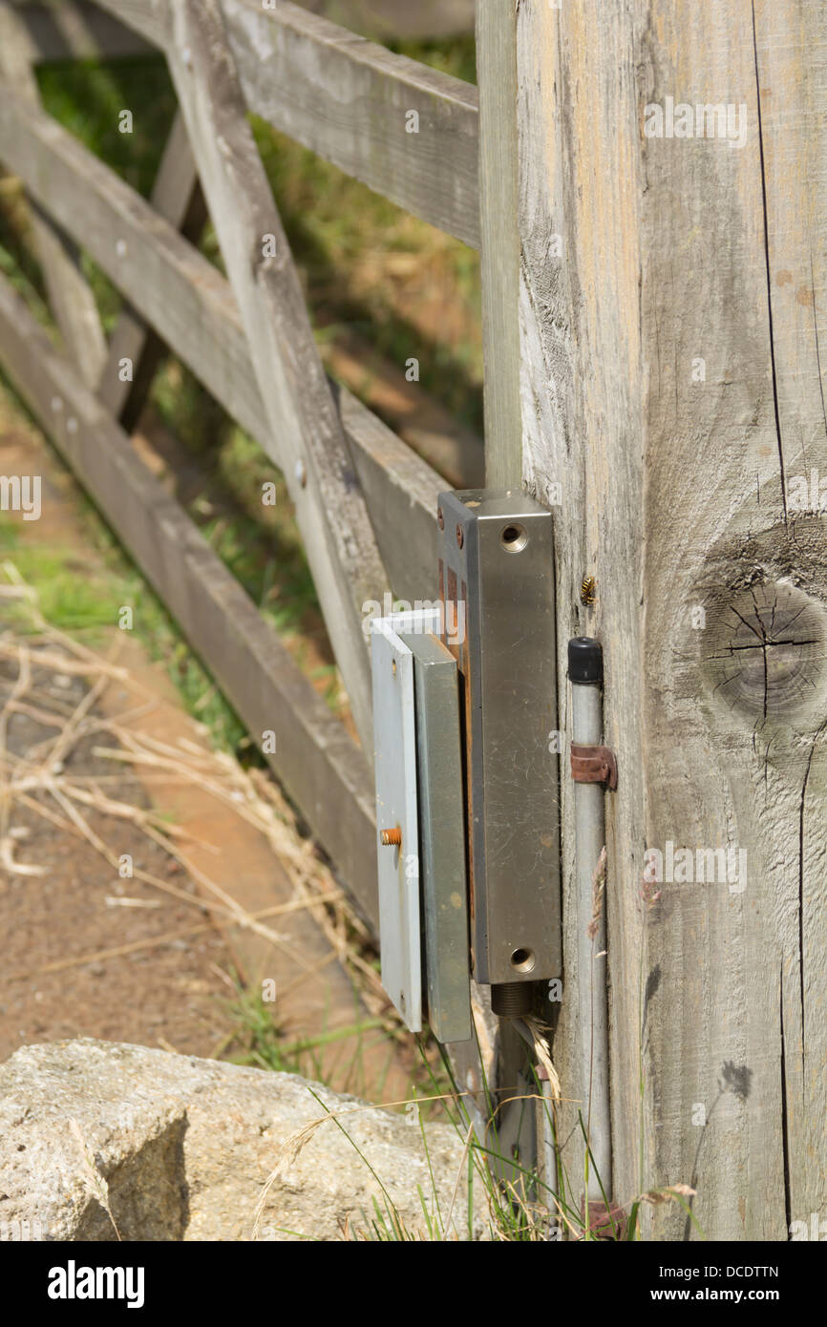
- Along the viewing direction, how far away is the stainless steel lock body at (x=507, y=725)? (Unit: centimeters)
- 99.2 centimeters
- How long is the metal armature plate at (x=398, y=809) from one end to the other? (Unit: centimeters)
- 20.7 centimeters
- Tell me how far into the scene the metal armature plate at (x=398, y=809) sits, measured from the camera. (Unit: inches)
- 41.4 inches
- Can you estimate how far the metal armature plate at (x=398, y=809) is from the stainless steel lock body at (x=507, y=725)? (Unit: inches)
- 3.5 inches
